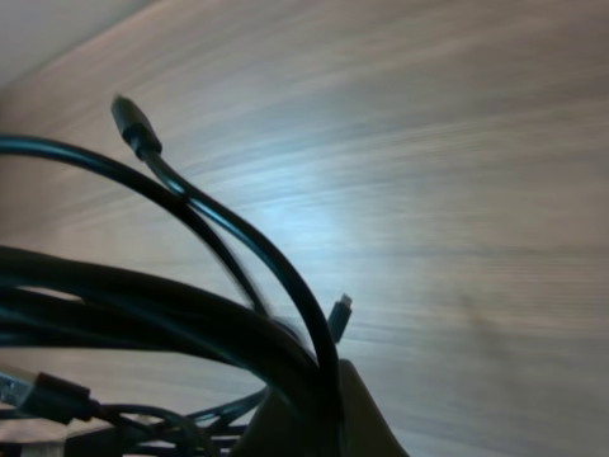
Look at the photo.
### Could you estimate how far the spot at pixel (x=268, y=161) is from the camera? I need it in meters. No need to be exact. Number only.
0.40

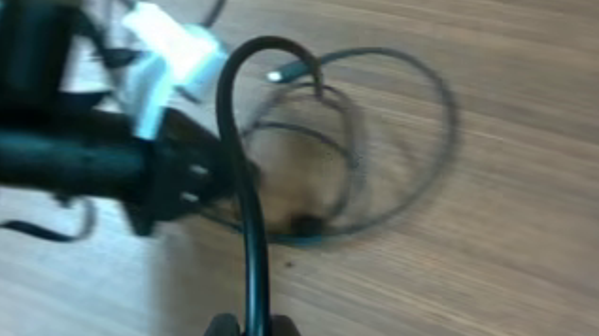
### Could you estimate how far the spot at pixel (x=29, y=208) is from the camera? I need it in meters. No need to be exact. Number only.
0.52

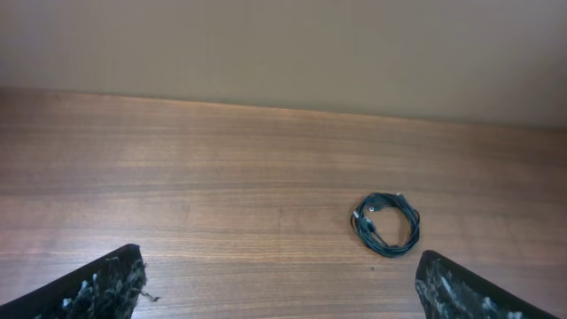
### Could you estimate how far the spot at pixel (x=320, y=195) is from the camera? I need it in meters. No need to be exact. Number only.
0.58

